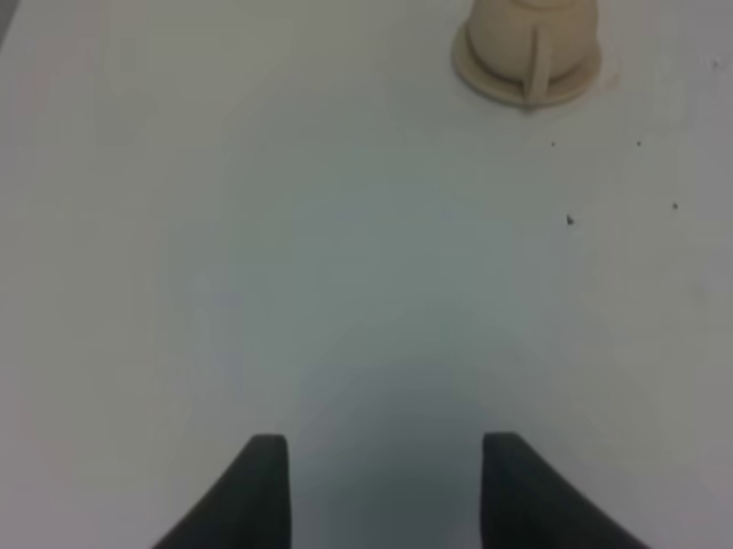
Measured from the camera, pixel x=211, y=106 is 50.1 cm away.
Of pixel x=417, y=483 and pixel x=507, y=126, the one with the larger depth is pixel x=507, y=126.
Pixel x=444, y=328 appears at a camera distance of 39.7 cm.
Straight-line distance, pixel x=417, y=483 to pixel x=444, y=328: 8.9 cm.
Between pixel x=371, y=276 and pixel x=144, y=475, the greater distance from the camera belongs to pixel x=371, y=276.
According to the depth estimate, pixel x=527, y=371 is 38.2 cm from the camera.
